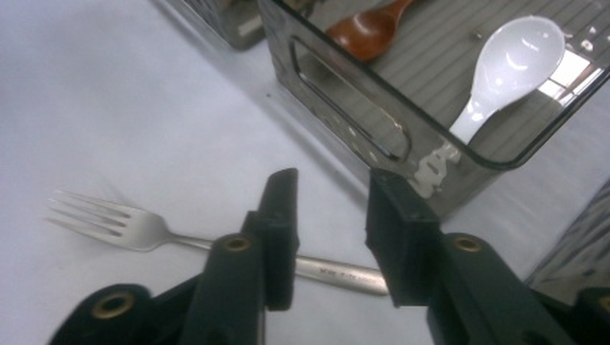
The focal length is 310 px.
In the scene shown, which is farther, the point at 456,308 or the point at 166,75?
the point at 166,75

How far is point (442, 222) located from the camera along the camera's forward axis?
0.568ft

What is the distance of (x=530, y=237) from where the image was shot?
0.543ft

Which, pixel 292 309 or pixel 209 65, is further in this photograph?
pixel 209 65

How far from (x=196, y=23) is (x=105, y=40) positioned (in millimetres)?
78

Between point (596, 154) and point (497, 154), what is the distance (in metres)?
0.057

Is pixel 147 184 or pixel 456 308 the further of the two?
pixel 147 184

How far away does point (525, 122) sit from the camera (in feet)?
0.622

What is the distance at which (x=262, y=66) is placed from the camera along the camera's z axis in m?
0.232

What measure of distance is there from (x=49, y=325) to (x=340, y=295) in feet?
0.523

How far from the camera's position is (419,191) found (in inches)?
6.13

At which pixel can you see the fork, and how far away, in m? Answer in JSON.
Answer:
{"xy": [143, 232], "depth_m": 0.186}

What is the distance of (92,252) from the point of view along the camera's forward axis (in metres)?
0.185

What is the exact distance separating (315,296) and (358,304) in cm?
2.2

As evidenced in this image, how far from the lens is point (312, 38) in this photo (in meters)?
0.140

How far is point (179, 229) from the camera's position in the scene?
0.186 meters

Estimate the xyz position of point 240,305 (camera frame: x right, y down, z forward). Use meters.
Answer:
(-0.011, 0.022, 0.052)

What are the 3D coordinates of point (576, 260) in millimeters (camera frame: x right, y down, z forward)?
(115, 37, 131)
